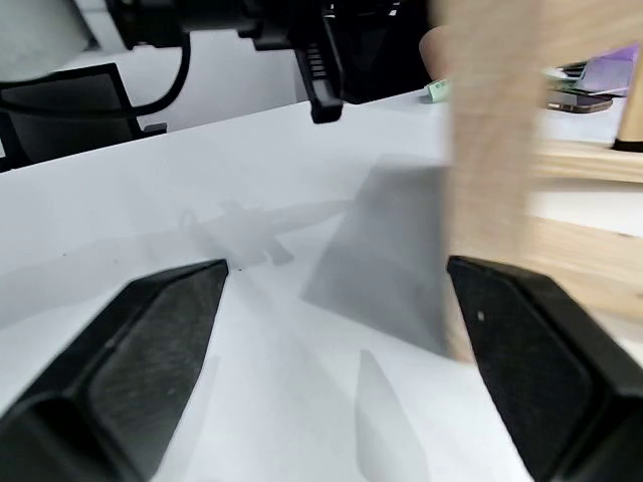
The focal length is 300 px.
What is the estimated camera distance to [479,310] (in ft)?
0.272

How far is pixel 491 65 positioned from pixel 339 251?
0.481ft

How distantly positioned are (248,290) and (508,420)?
0.154 m

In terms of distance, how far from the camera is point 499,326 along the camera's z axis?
0.072 meters

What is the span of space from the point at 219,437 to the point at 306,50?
19.4cm

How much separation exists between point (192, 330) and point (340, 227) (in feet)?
0.616

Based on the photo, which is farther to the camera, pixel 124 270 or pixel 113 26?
pixel 124 270

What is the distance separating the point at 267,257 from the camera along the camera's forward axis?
0.732 feet

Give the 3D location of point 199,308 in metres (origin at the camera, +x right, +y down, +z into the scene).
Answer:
(-0.034, 0.014, 0.082)

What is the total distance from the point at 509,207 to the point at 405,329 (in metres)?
0.078

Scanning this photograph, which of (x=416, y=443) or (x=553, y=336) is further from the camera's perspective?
(x=416, y=443)

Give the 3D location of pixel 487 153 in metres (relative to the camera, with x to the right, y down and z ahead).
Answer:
(0.059, -0.038, 0.111)

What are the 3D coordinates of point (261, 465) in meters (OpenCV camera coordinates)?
(-0.023, 0.076, 0.111)

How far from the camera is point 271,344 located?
15.6 cm

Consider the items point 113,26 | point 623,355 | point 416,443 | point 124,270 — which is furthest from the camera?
point 124,270

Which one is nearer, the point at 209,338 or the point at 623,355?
the point at 623,355

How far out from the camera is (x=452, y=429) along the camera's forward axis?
0.118 metres

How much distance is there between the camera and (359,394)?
13.1cm

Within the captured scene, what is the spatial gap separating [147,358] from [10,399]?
0.147 meters

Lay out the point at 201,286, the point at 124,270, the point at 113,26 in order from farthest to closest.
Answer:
1. the point at 124,270
2. the point at 113,26
3. the point at 201,286

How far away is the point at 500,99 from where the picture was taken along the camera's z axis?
0.101m

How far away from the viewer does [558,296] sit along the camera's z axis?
0.064m

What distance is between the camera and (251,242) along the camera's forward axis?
24.3cm
